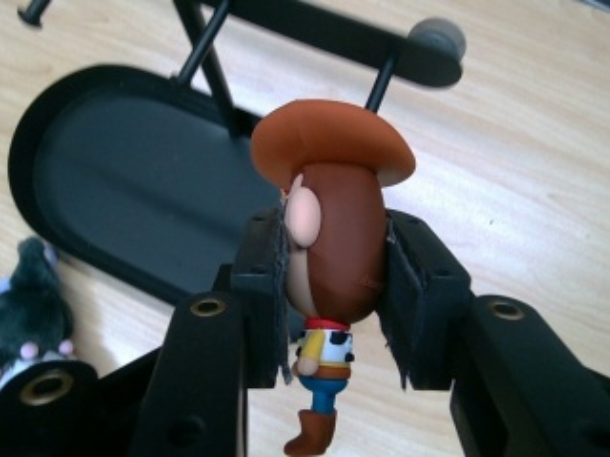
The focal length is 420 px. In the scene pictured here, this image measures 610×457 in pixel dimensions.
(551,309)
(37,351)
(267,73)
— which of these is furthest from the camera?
(267,73)

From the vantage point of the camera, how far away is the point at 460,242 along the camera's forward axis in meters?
0.326

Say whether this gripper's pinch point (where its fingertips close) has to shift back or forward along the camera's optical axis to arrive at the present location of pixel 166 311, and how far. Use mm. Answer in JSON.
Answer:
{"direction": "forward", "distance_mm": 208}

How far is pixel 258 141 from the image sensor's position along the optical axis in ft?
0.334

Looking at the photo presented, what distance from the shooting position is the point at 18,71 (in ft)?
1.160

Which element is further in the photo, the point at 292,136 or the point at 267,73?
the point at 267,73

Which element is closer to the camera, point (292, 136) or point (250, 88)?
point (292, 136)

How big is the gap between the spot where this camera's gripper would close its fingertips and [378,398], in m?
0.234

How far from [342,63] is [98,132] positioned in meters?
0.212

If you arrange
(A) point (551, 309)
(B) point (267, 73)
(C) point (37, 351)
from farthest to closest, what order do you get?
(B) point (267, 73), (A) point (551, 309), (C) point (37, 351)

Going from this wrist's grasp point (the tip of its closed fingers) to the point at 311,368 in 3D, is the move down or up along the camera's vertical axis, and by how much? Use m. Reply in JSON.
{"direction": "down", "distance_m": 0.024}

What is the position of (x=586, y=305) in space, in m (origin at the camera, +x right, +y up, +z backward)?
(0.215, -0.059, -0.318)

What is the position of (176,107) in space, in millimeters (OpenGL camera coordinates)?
(-107, 101, -342)

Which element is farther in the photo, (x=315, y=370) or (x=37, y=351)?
(x=37, y=351)

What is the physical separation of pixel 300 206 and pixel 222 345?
0.038 m

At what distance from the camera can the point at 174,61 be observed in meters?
0.353

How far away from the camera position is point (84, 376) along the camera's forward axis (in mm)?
60

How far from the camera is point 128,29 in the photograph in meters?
0.358

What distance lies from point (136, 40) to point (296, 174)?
1.068 ft

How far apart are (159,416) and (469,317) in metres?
0.052

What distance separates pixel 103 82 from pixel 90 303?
18.2 cm

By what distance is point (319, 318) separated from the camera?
0.302 ft

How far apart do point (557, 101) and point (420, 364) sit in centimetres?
35.0

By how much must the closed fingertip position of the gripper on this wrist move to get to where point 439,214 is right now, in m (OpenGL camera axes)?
(0.099, 0.018, -0.217)

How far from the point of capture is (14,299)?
28.3 cm

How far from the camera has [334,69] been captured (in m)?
0.351

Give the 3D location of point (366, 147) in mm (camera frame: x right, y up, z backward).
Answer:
(14, 18, -93)
